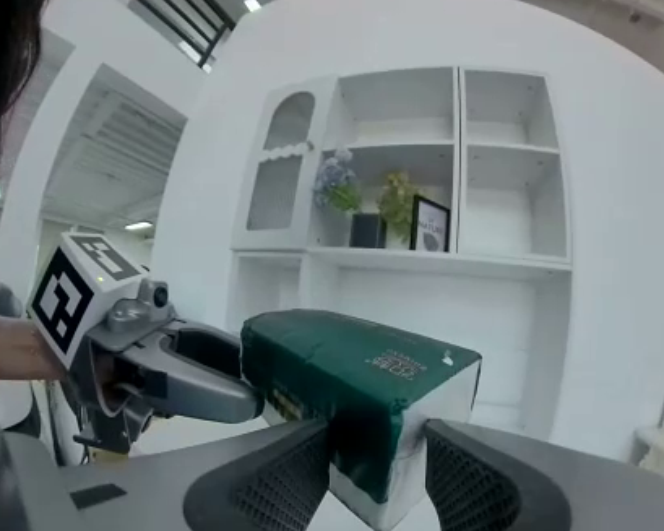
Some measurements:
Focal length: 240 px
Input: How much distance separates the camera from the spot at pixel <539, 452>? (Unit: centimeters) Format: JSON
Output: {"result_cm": 4.6}
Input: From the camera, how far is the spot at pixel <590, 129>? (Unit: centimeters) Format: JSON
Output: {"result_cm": 54.3}
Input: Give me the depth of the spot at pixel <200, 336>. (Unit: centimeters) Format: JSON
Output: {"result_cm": 21.5}
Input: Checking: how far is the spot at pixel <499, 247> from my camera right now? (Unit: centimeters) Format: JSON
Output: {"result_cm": 68.7}
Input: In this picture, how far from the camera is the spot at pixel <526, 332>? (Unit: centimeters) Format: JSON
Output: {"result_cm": 59.5}
